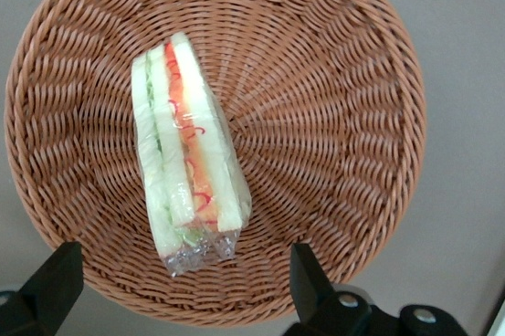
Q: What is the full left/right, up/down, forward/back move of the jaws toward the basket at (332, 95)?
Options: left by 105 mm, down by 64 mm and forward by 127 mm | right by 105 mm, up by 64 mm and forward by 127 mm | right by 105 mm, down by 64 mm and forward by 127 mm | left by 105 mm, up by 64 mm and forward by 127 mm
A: right by 105 mm, up by 64 mm and forward by 127 mm
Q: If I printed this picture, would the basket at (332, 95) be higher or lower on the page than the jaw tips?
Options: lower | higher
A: higher
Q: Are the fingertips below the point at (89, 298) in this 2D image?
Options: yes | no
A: no
